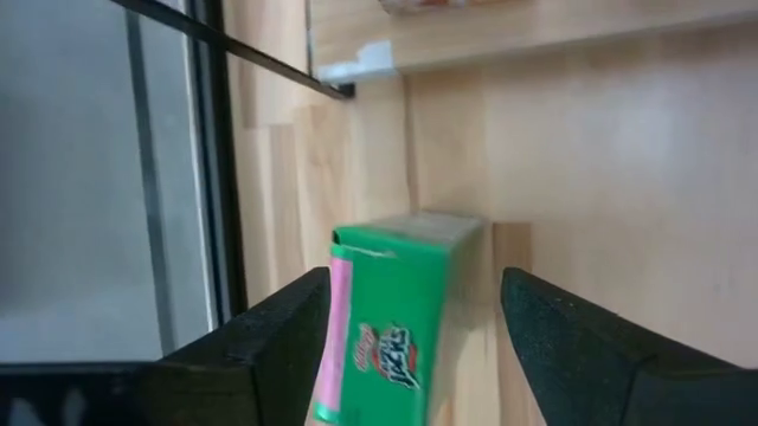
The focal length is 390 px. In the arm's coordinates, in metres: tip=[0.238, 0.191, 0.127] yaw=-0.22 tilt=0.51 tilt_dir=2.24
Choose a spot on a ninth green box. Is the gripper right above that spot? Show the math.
Ninth green box: at (397, 318)
Going straight down, the gripper lands at: (428, 276)
Error right in the picture ~ -0.010 m
Error up in the picture ~ -0.014 m
Picture right, in the arm's axes = (cos(yaw), sin(yaw)) = (cos(-0.22), sin(-0.22)) = (0.976, -0.218)
Picture up, in the arm's axes = (-sin(yaw), cos(yaw)) = (0.218, 0.976)
Move = error right * picture right + error up * picture up = -0.010 * (0.976, -0.218) + (-0.014) * (0.218, 0.976) = (-0.013, -0.011) m
Target = tip + move = (0.238, 0.191) + (-0.013, -0.011) = (0.225, 0.180) m
Length of the move = sqrt((-0.013)**2 + (-0.011)**2) = 0.017 m
Lined up (within 0.02 m)? 0.017 < 0.02, so yes
